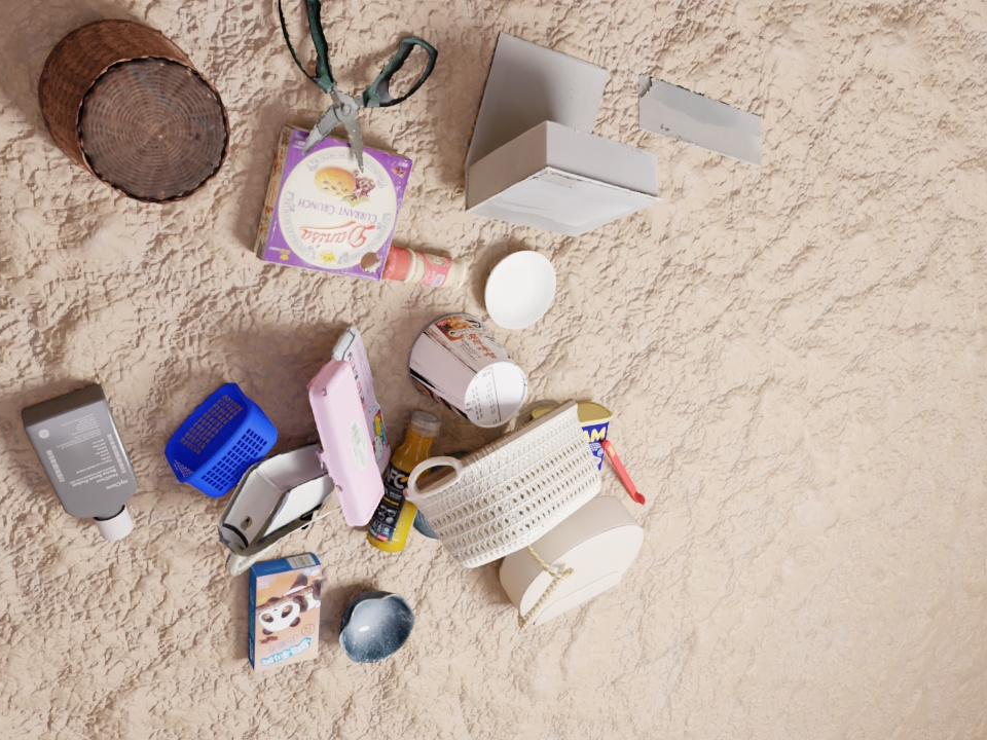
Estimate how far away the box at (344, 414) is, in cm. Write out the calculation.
Edges: (334, 348), (370, 519)
True size: about 20.7 cm
Size in the image = sqrt((370 - 334)^2 + (519 - 348)^2) = 175 px
Focal length: about 940 px
Depth = focal length * true size / size in the image = 940 * 20.7 / 175 = 111.2 cm
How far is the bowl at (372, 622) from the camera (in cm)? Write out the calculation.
Edges: (340, 626), (413, 626)
True size: about 9.9 cm
Size in the image = 413 - 340 = 73 px
Depth = focal length * true size / size in the image = 940 * 9.9 / 73 = 127.5 cm
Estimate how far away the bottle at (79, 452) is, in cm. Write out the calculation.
Edges: (58, 396), (115, 542)
True size: about 17.1 cm
Size in the image = sqrt((115 - 58)^2 + (542 - 396)^2) = 157 px
Depth = focal length * true size / size in the image = 940 * 17.1 / 157 = 102.4 cm
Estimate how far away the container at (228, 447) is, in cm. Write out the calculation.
Edges: (179, 482), (257, 404)
True size: about 12.3 cm
Size in the image = sqrt((257 - 179)^2 + (482 - 404)^2) = 110 px
Depth = focal length * true size / size in the image = 940 * 12.3 / 110 = 105.1 cm
